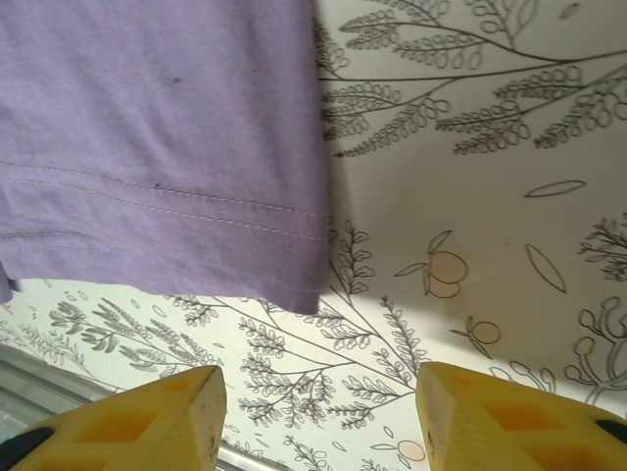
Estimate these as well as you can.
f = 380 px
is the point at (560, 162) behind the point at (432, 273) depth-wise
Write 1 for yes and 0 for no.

0

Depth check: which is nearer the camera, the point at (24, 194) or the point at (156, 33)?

the point at (156, 33)

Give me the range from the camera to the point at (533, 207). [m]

about 0.083 meters

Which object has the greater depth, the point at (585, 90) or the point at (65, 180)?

the point at (65, 180)

